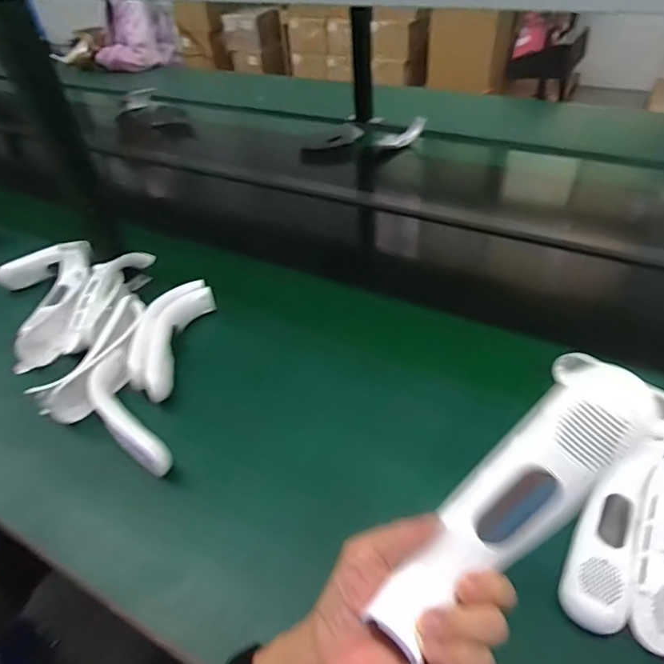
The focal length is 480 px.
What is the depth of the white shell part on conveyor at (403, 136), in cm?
129.6
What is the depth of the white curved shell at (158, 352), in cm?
66.1
